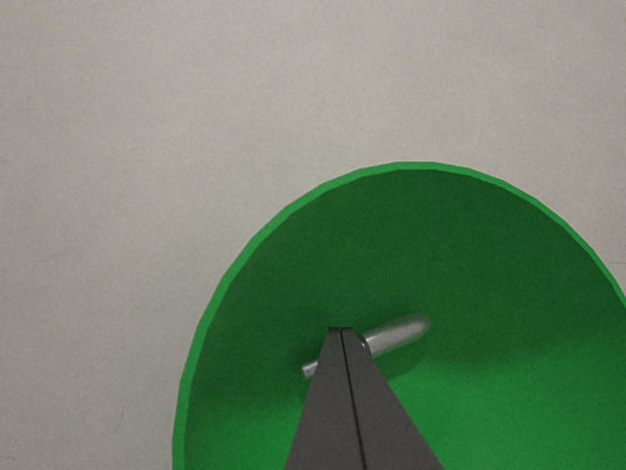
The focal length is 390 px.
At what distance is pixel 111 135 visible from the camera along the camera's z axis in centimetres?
17.6

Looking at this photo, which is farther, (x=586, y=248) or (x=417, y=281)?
(x=417, y=281)

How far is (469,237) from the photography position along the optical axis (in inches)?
6.73

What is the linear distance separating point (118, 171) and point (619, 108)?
312mm

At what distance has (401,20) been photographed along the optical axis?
23.5 cm

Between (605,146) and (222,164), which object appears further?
(605,146)

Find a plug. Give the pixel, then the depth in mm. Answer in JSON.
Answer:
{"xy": [383, 338], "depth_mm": 167}

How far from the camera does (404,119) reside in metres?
0.218

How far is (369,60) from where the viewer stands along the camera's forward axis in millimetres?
222

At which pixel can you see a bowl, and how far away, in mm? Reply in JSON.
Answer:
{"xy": [444, 258], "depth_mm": 179}

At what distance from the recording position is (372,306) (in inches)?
7.20

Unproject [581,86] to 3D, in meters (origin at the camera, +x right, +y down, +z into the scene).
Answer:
(0.178, -0.098, 0.261)

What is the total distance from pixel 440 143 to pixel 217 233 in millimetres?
133

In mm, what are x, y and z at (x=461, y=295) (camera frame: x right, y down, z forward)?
(70, 28, 185)

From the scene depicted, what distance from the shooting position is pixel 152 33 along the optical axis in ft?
0.631

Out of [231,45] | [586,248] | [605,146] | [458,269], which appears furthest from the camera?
[605,146]

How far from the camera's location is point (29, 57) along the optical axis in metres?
0.175

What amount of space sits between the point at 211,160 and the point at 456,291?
0.131 metres
